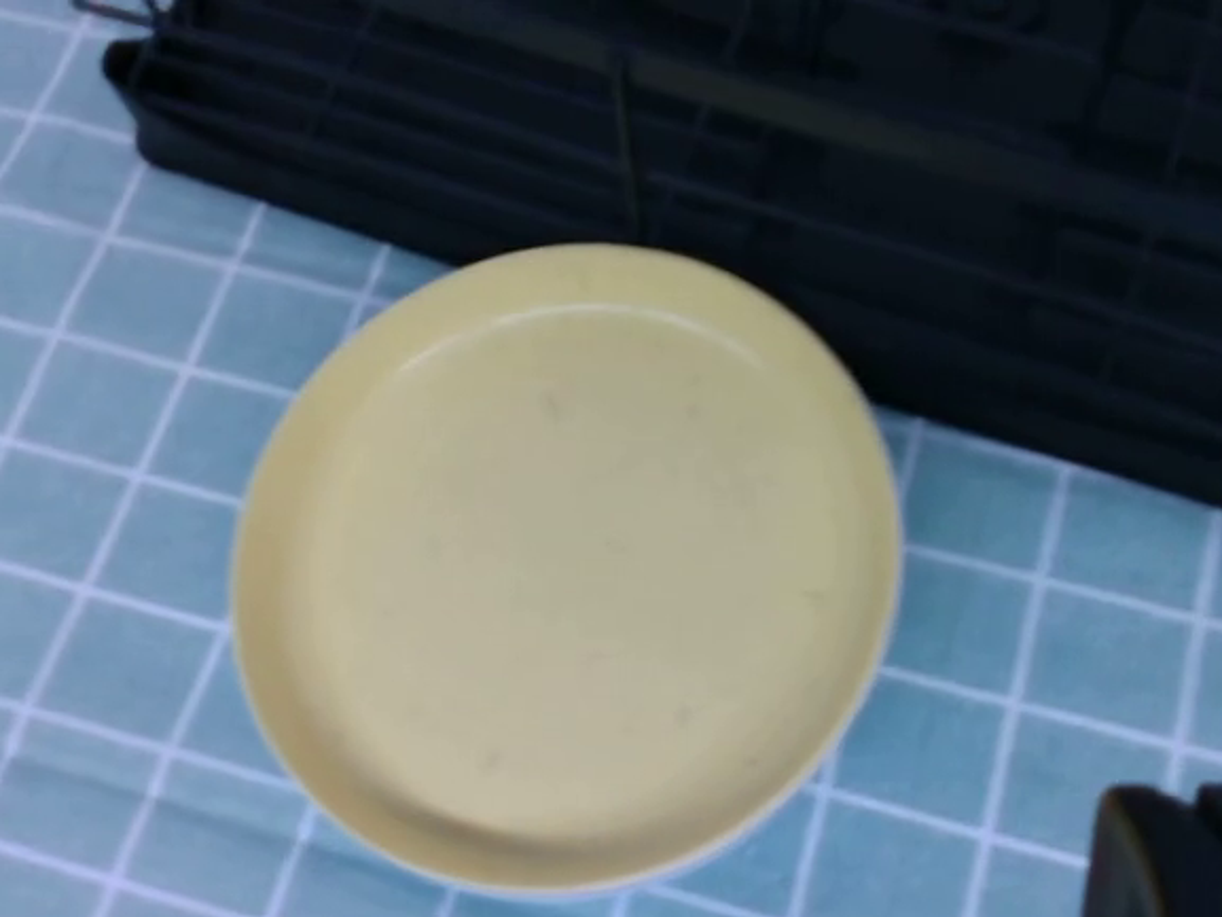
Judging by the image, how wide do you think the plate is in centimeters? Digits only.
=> 20.1
